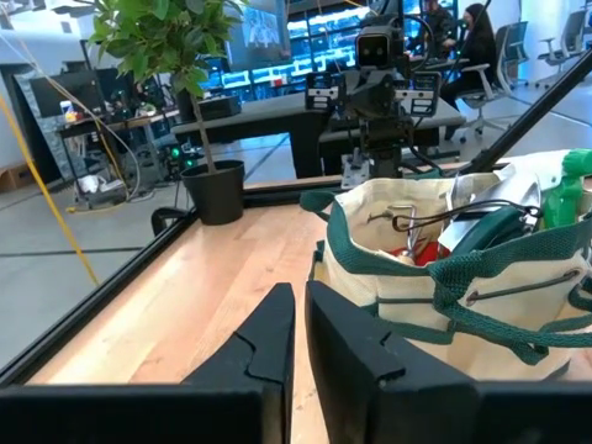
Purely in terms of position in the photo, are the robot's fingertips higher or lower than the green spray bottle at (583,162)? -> lower
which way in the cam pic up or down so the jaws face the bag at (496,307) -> down
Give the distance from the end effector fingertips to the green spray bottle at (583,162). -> 8.1 inches
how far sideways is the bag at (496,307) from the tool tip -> 4.6 inches to the right
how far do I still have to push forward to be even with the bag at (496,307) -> 3.5 inches
